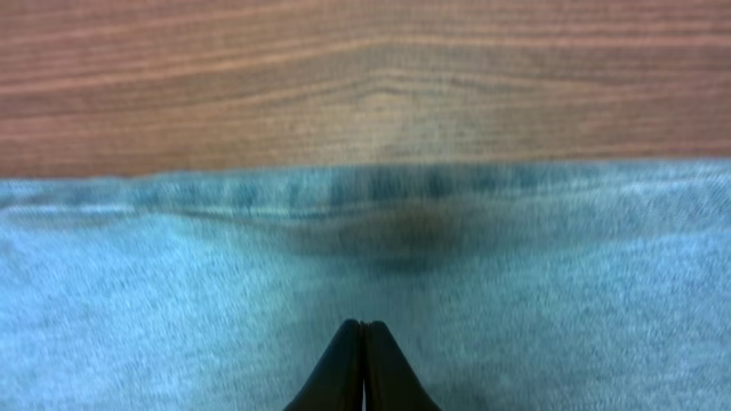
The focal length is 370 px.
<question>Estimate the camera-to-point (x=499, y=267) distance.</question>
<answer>Roughly 140mm from the viewpoint.</answer>
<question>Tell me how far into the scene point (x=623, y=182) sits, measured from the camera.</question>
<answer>The depth is 138mm.</answer>
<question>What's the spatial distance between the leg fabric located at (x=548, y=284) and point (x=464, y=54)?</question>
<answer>approx 95mm</answer>
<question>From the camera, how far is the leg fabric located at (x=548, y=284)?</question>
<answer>Depth: 138mm.</answer>
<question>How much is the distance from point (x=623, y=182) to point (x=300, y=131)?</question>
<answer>It's about 125mm.</answer>
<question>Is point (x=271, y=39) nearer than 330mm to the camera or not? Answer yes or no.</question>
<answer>Yes</answer>
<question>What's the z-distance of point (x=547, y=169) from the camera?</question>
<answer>The camera is 140mm from point (x=547, y=169).</answer>
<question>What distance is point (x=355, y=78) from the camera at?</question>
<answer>About 149mm.</answer>
